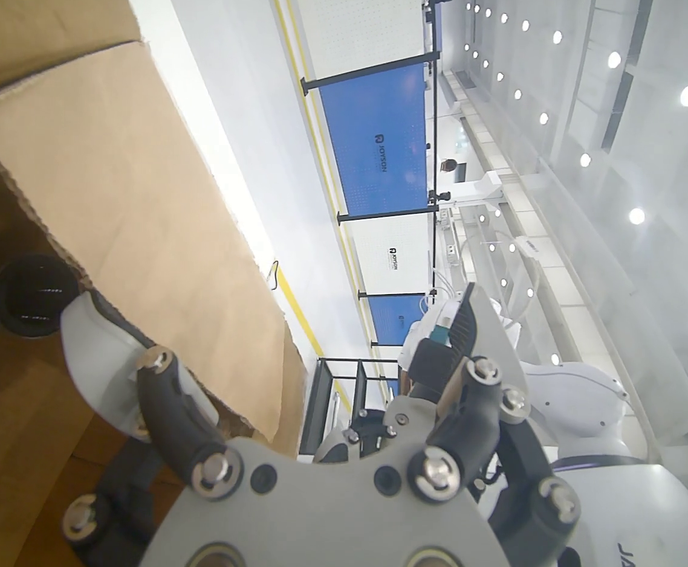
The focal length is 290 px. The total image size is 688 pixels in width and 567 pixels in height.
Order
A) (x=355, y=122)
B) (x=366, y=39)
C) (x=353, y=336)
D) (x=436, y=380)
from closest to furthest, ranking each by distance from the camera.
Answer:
(x=436, y=380)
(x=366, y=39)
(x=355, y=122)
(x=353, y=336)

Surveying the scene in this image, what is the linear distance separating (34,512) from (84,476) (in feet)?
0.14

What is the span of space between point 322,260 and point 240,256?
2.80m

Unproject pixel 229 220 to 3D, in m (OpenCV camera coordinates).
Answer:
(-0.080, -0.044, 0.196)

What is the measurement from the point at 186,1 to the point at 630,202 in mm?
5607

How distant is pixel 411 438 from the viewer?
247mm

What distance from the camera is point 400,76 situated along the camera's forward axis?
2.33 m

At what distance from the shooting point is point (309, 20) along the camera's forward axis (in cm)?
210.2

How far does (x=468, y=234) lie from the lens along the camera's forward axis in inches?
229.25

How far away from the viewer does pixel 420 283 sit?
4.10 meters

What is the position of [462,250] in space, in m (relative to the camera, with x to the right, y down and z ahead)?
(2.231, -0.617, 5.557)

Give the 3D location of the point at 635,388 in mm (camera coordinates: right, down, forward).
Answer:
(4089, 1473, 3993)

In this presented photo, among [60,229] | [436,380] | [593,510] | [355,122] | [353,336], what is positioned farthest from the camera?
[353,336]

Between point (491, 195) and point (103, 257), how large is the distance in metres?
6.23

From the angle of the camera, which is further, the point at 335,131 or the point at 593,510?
the point at 335,131

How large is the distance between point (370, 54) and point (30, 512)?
289.9 centimetres

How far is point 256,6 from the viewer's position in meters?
1.83

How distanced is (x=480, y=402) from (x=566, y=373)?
1.610 feet

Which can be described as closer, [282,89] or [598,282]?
[282,89]

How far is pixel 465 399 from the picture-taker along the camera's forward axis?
8.1 centimetres

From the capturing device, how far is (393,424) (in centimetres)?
26.1

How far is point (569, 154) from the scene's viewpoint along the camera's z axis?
4940mm

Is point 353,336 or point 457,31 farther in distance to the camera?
point 457,31
